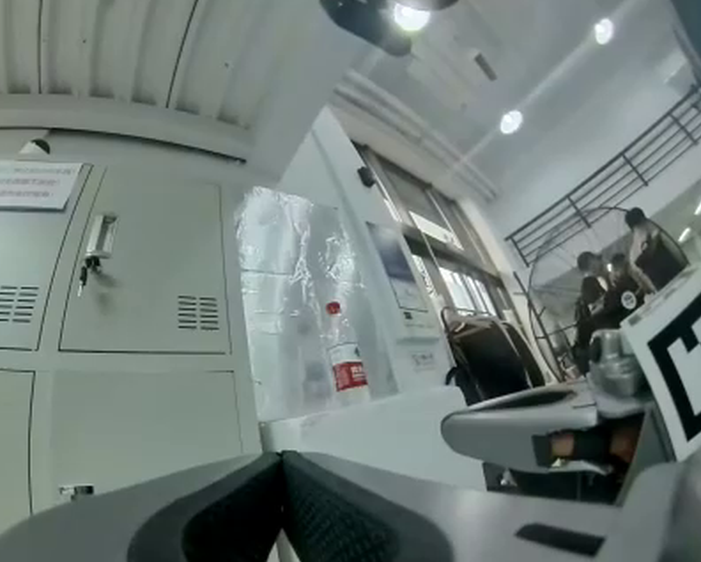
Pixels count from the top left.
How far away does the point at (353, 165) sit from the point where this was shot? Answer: About 239.2 centimetres
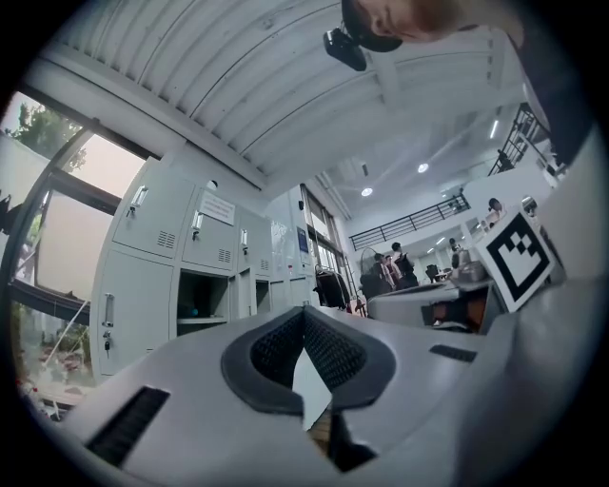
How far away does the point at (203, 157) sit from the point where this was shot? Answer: About 119.8 centimetres
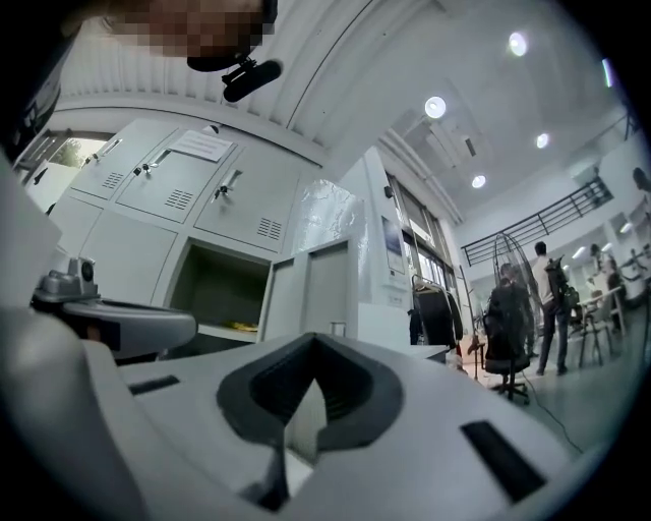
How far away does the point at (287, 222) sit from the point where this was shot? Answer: About 49.6 centimetres
